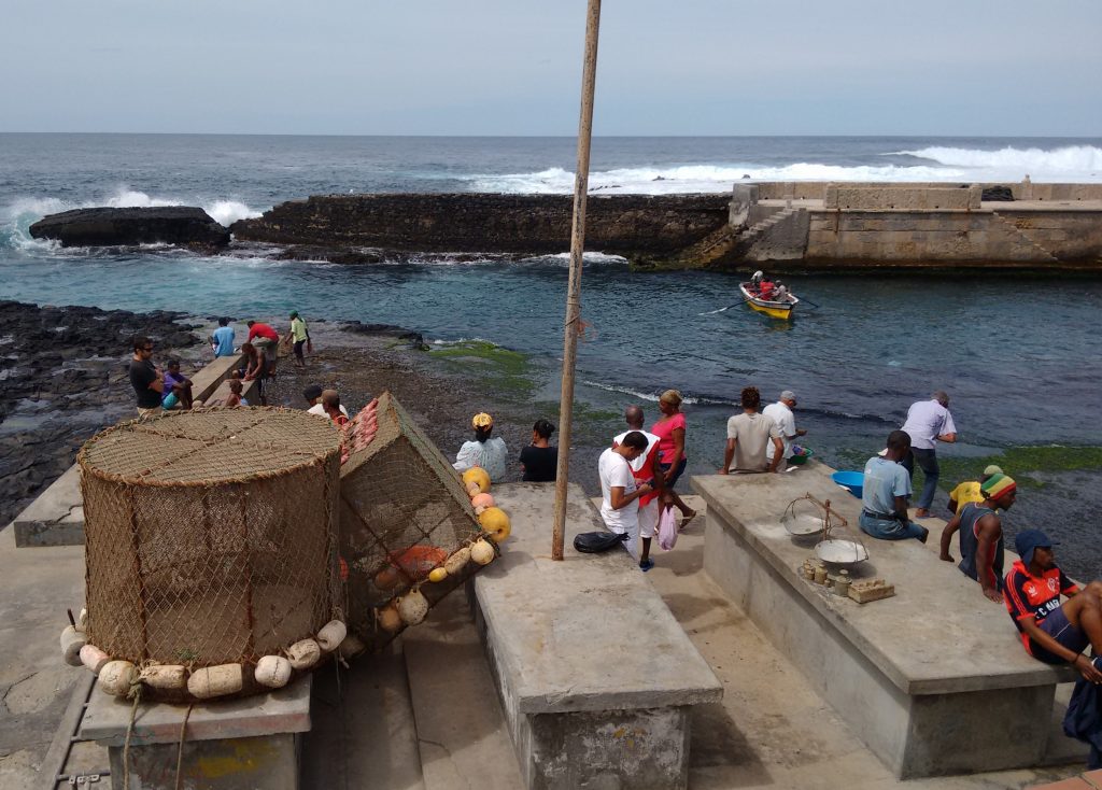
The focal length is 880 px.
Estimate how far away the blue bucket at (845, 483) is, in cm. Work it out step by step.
Opposite edges: (830, 476), (864, 476)
Real size ≈ 34.8 cm
Size in pixels = 864 - 830 = 34 px
Depth = focal length × real size / size in pixels = 880 × 34.8 / 34 = 900.7 cm
